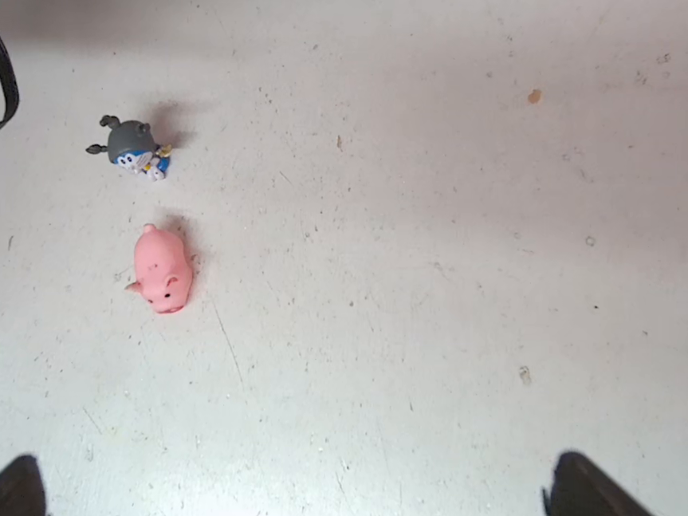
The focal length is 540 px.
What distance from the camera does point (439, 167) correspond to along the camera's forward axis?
12.17 inches

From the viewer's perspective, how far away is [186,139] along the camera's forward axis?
1.137 ft

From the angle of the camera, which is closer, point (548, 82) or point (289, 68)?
point (548, 82)

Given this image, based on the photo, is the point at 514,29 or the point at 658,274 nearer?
the point at 658,274

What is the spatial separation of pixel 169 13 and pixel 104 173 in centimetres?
11.7

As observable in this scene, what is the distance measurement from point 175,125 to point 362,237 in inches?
5.83

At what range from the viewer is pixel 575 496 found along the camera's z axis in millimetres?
97

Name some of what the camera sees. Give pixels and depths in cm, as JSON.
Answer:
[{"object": "counter", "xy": [630, 199], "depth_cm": 28.8}]

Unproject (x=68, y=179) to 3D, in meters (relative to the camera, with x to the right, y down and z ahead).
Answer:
(-0.199, -0.053, 0.364)

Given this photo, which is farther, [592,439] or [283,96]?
[283,96]

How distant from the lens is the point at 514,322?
294 millimetres

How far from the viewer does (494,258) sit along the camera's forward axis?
29.9 cm

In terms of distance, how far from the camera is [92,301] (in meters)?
0.350

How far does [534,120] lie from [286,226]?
0.500 ft

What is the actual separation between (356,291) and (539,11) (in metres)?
0.183

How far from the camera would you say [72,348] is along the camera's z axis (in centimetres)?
34.9

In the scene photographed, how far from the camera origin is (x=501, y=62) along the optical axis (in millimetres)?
307

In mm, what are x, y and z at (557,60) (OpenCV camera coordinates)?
(118, -105, 301)
